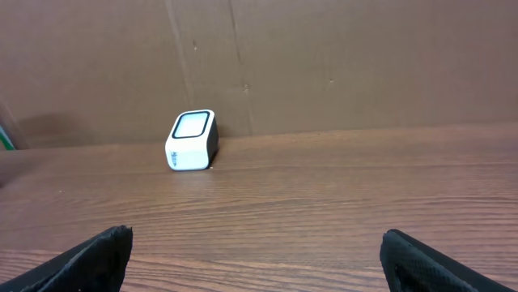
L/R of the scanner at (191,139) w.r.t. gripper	Left.
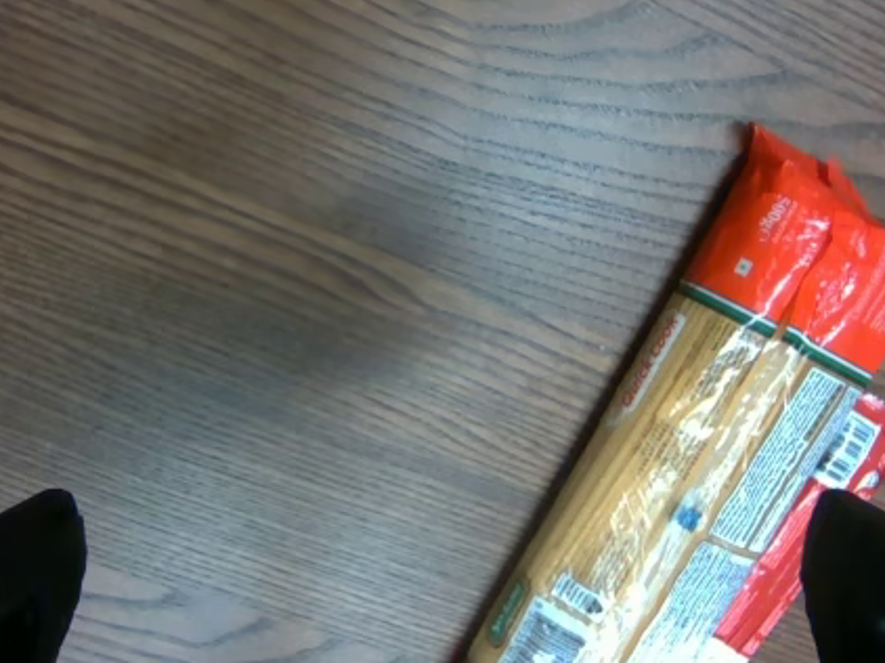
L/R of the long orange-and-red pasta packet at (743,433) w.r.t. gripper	Right.
